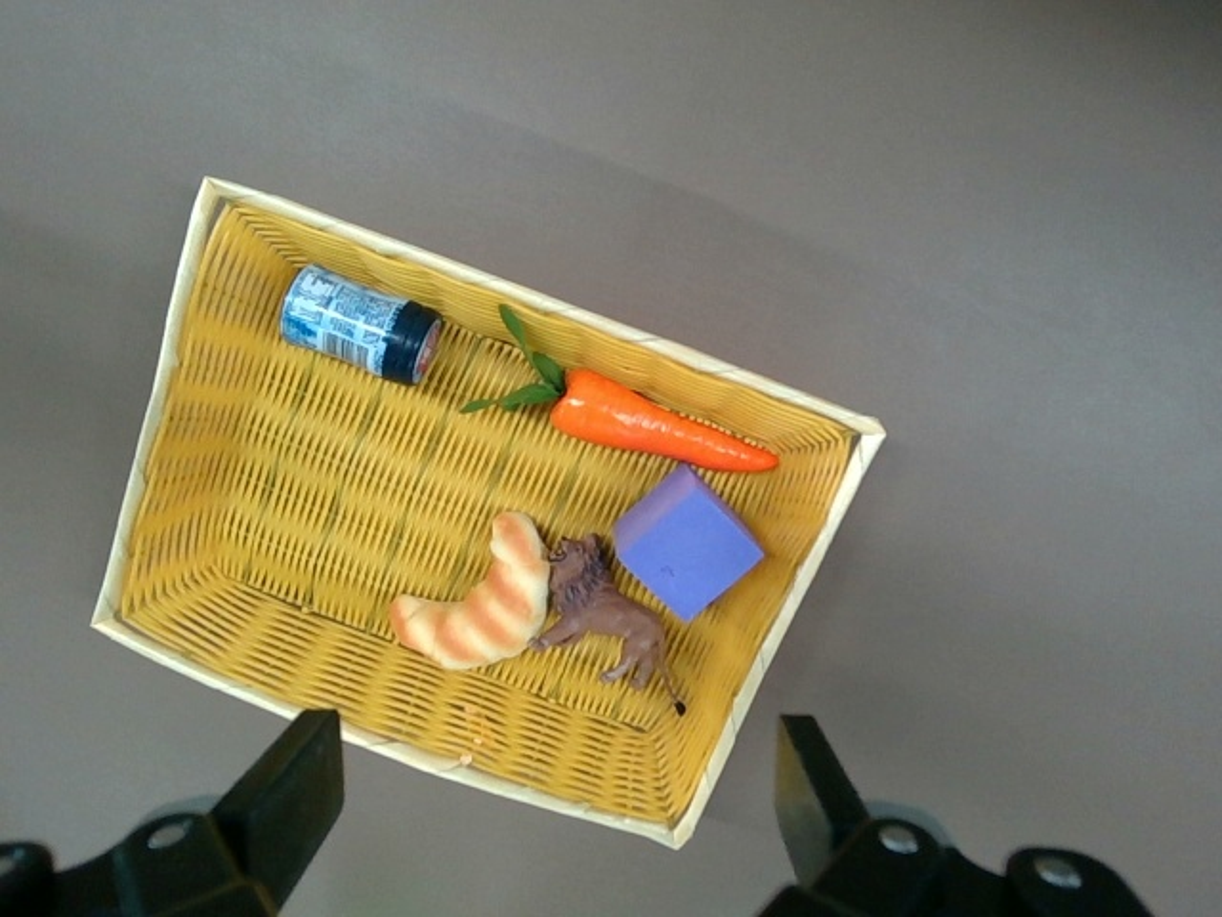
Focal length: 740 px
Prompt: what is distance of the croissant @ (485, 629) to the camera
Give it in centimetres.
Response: about 46.4cm

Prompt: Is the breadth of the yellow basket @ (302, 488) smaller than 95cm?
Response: yes

